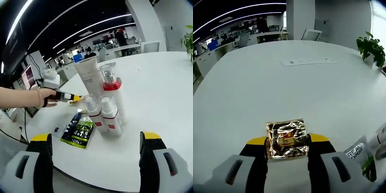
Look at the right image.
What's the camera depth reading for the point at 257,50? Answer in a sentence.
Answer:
The point at 257,50 has a depth from the camera of 49.5 centimeters.
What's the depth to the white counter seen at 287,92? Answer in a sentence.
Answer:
The white counter seen at 287,92 has a depth from the camera of 21.4 centimeters.
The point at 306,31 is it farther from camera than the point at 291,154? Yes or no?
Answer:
yes
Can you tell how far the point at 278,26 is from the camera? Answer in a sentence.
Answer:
Looking through the camera, the point at 278,26 is about 264.1 centimeters away.
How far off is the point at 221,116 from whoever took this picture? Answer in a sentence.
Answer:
The point at 221,116 sits 15.5 centimeters from the camera.
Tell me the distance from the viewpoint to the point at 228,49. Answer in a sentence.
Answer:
The distance from the camera to the point at 228,49 is 171.8 centimeters.
